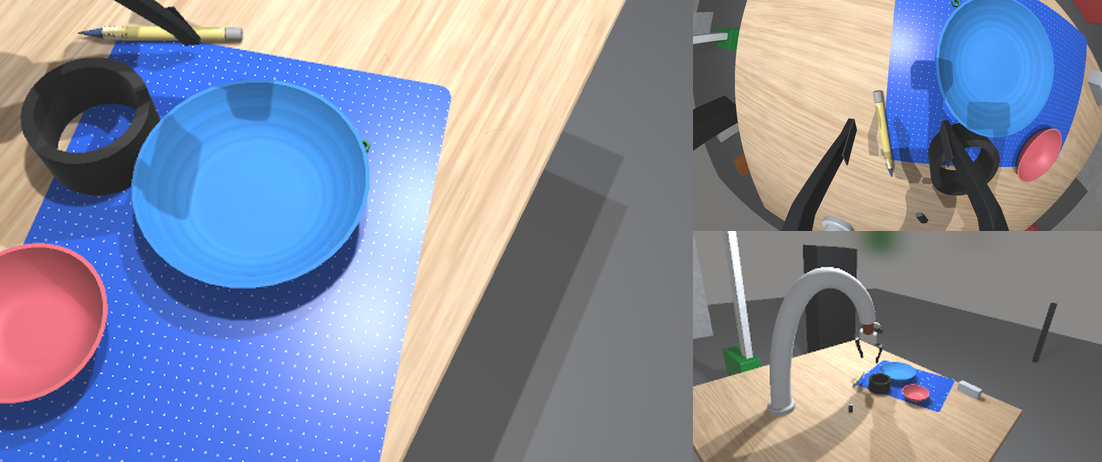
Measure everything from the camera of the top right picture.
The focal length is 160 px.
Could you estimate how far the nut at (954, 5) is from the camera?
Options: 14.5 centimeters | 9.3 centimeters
14.5 centimeters
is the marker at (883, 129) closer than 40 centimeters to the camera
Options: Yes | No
Yes
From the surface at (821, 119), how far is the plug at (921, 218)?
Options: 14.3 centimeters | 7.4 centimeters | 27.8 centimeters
27.8 centimeters
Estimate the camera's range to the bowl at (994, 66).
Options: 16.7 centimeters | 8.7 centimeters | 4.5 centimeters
16.7 centimeters
